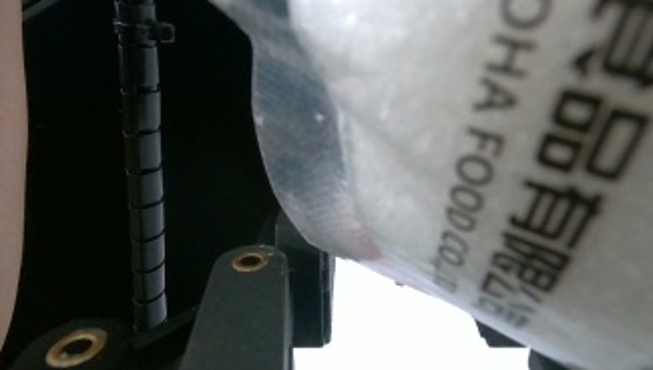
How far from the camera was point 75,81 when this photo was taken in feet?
2.670

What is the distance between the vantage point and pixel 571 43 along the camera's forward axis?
0.128 ft

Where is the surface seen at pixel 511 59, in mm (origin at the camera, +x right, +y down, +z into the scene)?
(19, -13, 43)

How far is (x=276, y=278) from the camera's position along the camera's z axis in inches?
3.09

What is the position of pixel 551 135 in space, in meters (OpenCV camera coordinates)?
(0.023, -0.005, 0.044)

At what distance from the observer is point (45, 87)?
810 mm

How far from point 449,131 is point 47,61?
0.929m

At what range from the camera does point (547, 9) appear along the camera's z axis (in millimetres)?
39

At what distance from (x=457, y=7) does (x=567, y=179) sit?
0.022m

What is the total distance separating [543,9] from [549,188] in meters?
0.019

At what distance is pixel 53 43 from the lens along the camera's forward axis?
2.596 ft

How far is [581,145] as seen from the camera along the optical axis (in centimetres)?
4.3

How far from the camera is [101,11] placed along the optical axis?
78.3 centimetres

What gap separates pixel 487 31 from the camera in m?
0.043

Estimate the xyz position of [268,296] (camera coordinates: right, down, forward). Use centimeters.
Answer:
(-1.0, 1.9, 7.4)

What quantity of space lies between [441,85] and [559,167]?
0.051 ft
